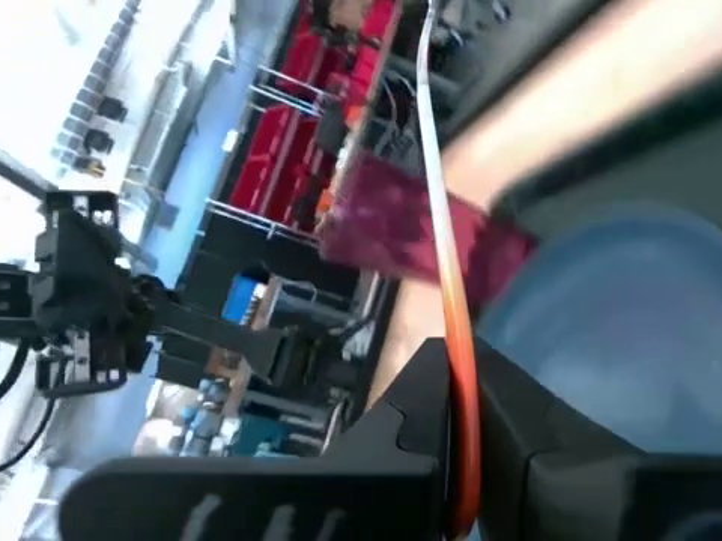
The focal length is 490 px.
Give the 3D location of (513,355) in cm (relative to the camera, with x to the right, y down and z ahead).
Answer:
(10.8, 6.0, 33.4)

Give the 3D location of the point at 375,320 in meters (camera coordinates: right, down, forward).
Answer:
(0.023, 0.075, 0.717)

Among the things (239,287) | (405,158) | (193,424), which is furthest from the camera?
(405,158)

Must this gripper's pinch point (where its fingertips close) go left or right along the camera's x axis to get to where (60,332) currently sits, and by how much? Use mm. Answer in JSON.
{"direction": "left", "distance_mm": 244}

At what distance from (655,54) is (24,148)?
438.6 centimetres

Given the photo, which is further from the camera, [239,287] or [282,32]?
[282,32]

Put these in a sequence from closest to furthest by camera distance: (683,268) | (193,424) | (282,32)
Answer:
(683,268)
(193,424)
(282,32)

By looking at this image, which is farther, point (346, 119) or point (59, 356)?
point (346, 119)

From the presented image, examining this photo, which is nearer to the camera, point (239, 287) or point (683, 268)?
point (683, 268)

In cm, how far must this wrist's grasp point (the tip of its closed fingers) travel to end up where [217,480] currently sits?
7.9

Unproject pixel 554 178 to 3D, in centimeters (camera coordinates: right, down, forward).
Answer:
(14.9, -7.1, 36.2)

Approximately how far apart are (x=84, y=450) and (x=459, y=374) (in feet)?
15.257

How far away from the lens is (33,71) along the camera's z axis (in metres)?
3.701

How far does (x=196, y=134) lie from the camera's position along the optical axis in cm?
429.1

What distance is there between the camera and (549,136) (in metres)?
0.423

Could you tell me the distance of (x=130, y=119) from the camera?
13.487 feet

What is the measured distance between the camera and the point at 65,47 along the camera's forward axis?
3.850 m

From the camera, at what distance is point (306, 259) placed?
4.176 metres

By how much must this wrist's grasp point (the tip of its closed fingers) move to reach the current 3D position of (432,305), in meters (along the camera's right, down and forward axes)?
(0.066, 0.023, 0.460)

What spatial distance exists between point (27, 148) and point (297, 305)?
2.403 meters

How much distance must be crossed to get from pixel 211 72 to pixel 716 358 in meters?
4.777

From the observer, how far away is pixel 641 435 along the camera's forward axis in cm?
22.3

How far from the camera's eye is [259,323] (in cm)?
282.8

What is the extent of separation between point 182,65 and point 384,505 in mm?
4840

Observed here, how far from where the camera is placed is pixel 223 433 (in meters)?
2.599

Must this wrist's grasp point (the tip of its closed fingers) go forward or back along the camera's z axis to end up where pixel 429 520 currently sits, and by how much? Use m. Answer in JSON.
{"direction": "back", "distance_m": 0.071}

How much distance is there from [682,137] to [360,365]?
52.4 cm
